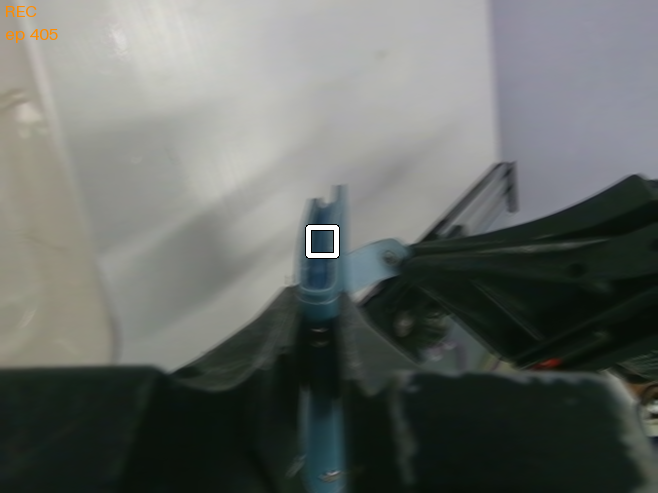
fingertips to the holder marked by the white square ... 1.9 centimetres
